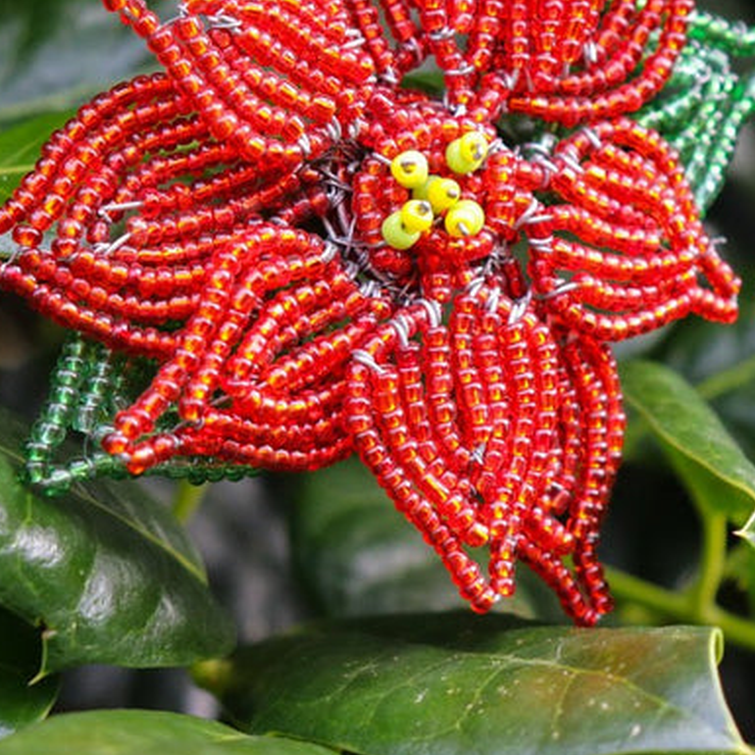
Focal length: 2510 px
Give the depth of the holly leaf at (485, 691) relative to the camera. I need it in cm. No need to be exact.

27

How far does the beaded poinsettia ornament at (397, 183) lie from the point of view of this shot? I need it in cm. No need to be exact.

29

